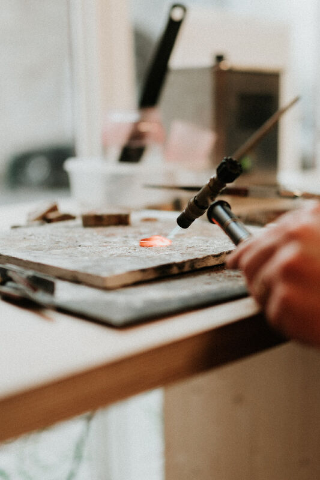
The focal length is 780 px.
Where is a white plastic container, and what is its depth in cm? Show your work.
Position in the image: (104, 183)
Edge pixels: (68, 176), (141, 192)
Span in the image = sqrt((141 - 68)**2 + (192 - 176)**2) = 75 px
Physical span ~ 11.4 cm
Distance = focal length * physical span / span in the image = 780 * 11.4 / 75 = 118.6 cm
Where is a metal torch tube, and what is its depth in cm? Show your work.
Position in the image: (227, 221)
Edge pixels: (211, 203), (244, 239)
Span in the image = sqrt((244 - 211)**2 + (239 - 203)**2) = 49 px
Physical span ~ 4.9 cm
Distance = focal length * physical span / span in the image = 780 * 4.9 / 49 = 78.0 cm
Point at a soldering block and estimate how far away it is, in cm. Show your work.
Position in the image: (105, 219)
Edge pixels: (82, 219), (129, 218)
Span in the image = sqrt((129 - 82)**2 + (219 - 218)**2) = 47 px
Physical span ~ 5.6 cm
Distance = focal length * physical span / span in the image = 780 * 5.6 / 47 = 92.9 cm
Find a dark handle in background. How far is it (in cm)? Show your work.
Position in the image: (161, 57)
Edge pixels: (144, 107), (179, 3)
Span in the image = sqrt((179 - 144)**2 + (107 - 3)**2) = 110 px
Physical span ~ 17.1 cm
Distance = focal length * physical span / span in the image = 780 * 17.1 / 110 = 121.3 cm
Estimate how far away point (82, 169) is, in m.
1.199
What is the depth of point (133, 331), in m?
0.664
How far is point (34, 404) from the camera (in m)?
0.602
